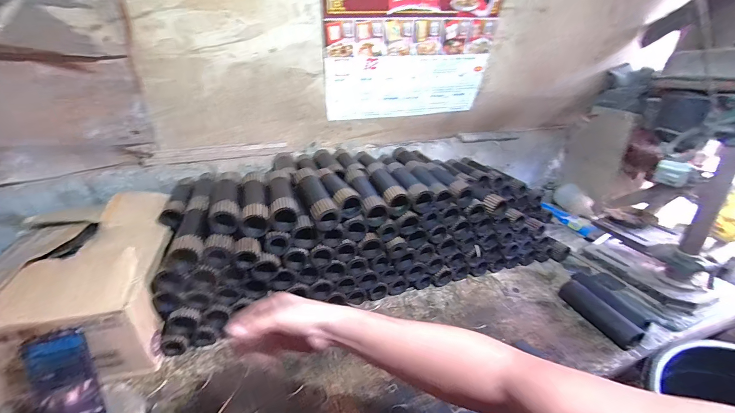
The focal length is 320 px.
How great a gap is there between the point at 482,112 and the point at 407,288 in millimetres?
648

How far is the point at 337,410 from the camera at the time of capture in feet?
1.86

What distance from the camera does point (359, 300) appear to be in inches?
30.38

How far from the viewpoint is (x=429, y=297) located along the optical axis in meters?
0.81

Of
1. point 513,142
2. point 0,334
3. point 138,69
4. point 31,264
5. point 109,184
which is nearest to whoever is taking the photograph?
point 0,334

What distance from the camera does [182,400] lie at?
0.57 m

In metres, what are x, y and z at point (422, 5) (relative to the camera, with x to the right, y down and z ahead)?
(0.138, -0.503, 0.793)

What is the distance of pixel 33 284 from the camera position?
526 millimetres

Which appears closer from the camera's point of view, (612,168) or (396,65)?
(396,65)

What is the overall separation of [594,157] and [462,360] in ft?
3.86

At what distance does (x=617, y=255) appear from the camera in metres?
0.95

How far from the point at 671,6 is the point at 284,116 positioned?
3.566 ft

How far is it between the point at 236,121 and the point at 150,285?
0.48 meters

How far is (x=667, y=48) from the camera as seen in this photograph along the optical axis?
92.9 cm

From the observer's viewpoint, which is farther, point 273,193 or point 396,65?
point 396,65

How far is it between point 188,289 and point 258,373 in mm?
209

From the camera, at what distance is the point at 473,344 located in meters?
0.38

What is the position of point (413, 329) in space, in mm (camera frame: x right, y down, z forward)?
(58, 156, 403)

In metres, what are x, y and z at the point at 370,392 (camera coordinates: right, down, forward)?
(0.005, 0.350, 0.599)

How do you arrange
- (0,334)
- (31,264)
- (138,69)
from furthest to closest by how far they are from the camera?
(138,69), (31,264), (0,334)

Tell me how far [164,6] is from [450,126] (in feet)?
2.76

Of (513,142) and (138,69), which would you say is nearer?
(138,69)

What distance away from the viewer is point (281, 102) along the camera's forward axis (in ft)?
2.90
